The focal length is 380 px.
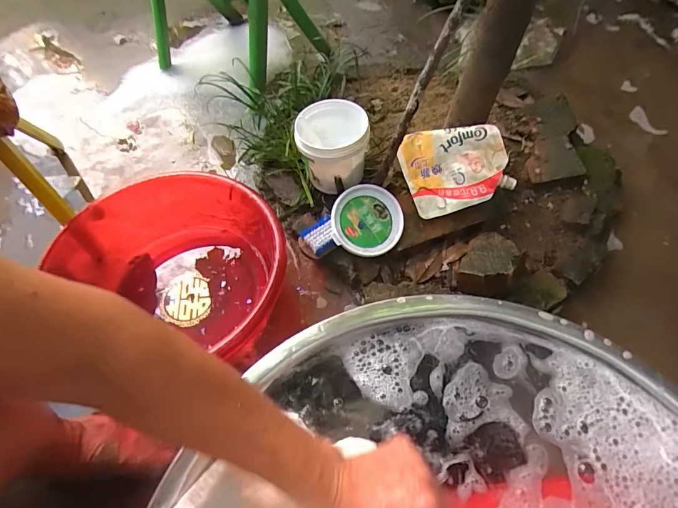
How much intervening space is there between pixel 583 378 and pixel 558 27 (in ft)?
3.640

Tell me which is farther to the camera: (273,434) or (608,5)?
(608,5)

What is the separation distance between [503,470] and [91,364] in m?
0.394

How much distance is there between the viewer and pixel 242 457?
283 mm

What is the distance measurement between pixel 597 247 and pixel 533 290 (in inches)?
6.63

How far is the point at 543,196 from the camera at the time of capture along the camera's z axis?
741 millimetres

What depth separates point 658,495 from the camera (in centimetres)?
38.0

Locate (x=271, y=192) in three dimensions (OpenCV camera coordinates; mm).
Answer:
(-131, -119, 735)

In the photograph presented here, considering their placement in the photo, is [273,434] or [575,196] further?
[575,196]

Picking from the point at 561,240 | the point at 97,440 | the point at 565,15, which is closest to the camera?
the point at 97,440

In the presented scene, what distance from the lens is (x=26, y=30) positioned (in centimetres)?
97.3

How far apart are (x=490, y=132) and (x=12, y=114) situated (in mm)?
717

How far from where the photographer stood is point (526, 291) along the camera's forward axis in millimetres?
622

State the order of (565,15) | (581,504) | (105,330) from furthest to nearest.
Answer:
1. (565,15)
2. (581,504)
3. (105,330)

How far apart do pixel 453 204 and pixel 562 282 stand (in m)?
0.220

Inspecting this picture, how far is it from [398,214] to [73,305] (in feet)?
1.714

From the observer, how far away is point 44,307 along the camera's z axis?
215 millimetres

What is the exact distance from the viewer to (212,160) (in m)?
0.833

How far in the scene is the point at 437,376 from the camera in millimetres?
440

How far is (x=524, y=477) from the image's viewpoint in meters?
0.390

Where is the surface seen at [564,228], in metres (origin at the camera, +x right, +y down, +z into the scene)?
(0.419, -0.048, 0.705)

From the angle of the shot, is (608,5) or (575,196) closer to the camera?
(575,196)

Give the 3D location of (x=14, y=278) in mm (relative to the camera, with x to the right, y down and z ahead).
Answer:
(-182, 14, 213)
